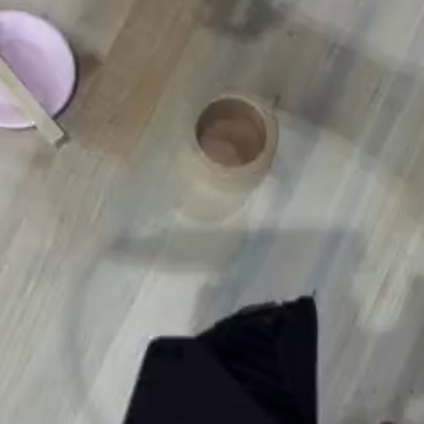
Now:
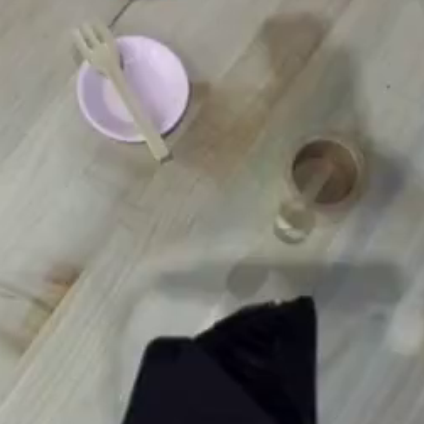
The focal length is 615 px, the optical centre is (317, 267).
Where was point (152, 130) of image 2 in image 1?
[42, 113]
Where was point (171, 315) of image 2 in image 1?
[96, 307]
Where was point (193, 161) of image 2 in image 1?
[92, 140]
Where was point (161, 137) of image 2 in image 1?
[52, 119]
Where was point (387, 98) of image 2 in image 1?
[290, 46]
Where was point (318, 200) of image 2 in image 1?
[231, 163]
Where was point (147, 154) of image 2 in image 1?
[40, 139]
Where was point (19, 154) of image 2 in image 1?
out of view
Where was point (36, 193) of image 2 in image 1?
out of view
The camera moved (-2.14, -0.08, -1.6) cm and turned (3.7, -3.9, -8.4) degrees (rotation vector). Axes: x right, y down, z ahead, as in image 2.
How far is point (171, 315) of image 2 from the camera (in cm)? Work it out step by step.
Same point in image 1: (96, 307)
Lens distortion: small
Without the rotation = (96, 307) rotated by (-3.7, 3.9, 8.4) degrees = (135, 316)
Disparity in x = 135 - 171 = -36 px
Pixels from centre = 135 - 317 = -182 px
Depth = (focal length * move right - pixels from centre * move ahead) / disparity = (615 * (-2.14) - (-182) * (-1.6)) / (-36) = (-1316.1 - 291.2) / (-36) = -1607.3 / (-36) = 44.6 cm
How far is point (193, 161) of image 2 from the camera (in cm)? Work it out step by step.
Same point in image 1: (92, 140)
Lens distortion: small
Without the rotation = (92, 140) rotated by (-3.7, 3.9, 8.4) degrees = (158, 156)
Disparity in x = 158 - 193 = -35 px
Pixels from centre = 158 - 317 = -159 px
Depth = (focal length * move right - pixels from centre * move ahead) / disparity = (615 * (-2.14) - (-159) * (-1.6)) / (-35) = (-1316.1 - 254.4) / (-35) = -1570.5 / (-35) = 44.9 cm
